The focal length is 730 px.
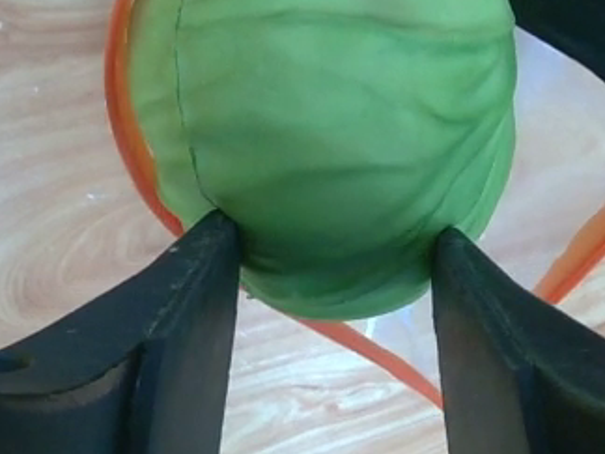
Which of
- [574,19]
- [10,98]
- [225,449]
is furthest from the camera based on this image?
[225,449]

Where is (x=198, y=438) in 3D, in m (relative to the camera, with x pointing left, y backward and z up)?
(0.015, -0.113, -0.031)

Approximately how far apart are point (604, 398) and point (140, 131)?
3.98 inches

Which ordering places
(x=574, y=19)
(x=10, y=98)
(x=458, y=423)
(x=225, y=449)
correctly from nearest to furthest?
(x=458, y=423), (x=574, y=19), (x=10, y=98), (x=225, y=449)

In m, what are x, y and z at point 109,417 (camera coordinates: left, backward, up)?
(0.018, -0.070, -0.017)

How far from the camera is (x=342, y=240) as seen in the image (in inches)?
5.23

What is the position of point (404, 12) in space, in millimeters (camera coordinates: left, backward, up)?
(-17, -121, 37)

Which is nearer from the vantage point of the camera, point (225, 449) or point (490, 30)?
point (490, 30)

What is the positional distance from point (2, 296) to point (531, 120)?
0.27 metres

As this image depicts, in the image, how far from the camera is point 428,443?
1.268 feet

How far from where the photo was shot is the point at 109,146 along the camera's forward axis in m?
0.31

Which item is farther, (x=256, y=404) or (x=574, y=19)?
(x=256, y=404)

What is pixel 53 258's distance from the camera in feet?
1.02

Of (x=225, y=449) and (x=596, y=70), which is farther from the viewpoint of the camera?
(x=225, y=449)

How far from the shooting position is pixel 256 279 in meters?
0.14

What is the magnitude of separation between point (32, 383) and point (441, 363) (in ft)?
0.27

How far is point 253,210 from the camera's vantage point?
13.1cm

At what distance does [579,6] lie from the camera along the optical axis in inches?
5.52

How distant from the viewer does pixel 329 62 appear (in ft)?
0.39

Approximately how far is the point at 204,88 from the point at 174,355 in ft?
0.17

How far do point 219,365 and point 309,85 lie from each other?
0.05 metres

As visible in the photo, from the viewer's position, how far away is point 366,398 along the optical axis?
0.37m

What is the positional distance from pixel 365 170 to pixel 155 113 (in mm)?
40
